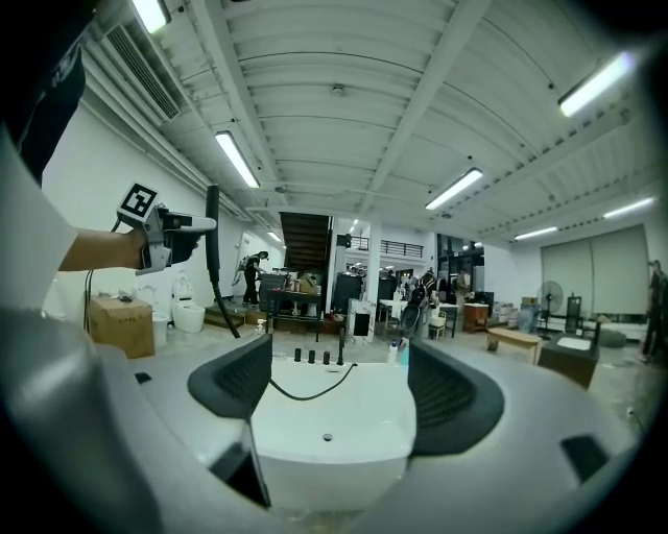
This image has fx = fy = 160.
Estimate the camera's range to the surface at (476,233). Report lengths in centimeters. 366.2 centimeters.
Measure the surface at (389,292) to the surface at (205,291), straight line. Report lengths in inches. 165.6 inches.
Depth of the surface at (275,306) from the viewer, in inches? 119.0 inches.
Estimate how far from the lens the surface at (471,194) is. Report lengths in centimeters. 219.0 centimeters.
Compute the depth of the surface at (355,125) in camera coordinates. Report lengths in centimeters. 143.1 centimeters.
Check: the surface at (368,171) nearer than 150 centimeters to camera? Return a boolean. False
